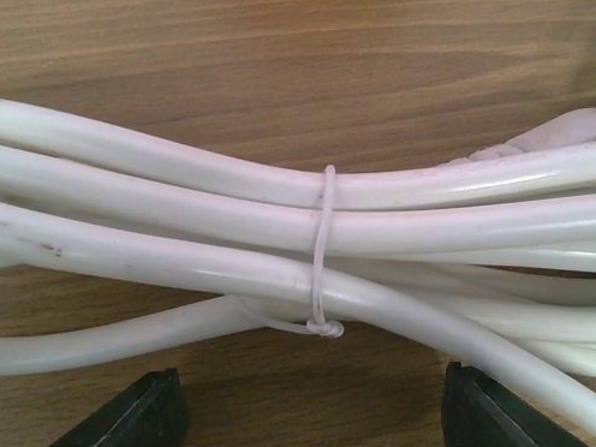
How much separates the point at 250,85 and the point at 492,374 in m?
0.085

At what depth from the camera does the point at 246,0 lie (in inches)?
4.95

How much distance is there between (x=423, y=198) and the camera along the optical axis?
7.6 cm

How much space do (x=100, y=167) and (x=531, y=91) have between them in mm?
107

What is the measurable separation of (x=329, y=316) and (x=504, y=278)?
0.128ft

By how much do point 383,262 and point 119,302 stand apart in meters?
0.059

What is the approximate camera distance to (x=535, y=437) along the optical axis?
61 millimetres

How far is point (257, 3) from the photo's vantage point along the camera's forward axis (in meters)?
0.126

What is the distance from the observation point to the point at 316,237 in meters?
0.074

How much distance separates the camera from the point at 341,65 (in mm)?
122

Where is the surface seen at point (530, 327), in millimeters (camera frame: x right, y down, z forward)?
(43, 19, 85)

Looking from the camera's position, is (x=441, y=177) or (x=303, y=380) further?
(x=303, y=380)

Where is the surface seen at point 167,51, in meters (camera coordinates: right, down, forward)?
(-0.033, -0.044, 0.121)

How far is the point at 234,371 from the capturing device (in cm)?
10.1

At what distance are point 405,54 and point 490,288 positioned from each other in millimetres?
66

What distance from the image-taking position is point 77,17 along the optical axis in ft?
0.401

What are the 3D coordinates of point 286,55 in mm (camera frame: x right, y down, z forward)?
(-3, -43, 122)

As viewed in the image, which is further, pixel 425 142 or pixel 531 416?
pixel 425 142

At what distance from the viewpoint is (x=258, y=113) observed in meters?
0.117

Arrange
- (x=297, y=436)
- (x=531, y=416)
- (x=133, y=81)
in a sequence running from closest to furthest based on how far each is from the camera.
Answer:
1. (x=531, y=416)
2. (x=297, y=436)
3. (x=133, y=81)

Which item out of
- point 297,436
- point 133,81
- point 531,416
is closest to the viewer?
point 531,416

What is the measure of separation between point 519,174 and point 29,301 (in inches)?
4.00

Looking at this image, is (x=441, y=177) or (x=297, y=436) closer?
(x=441, y=177)
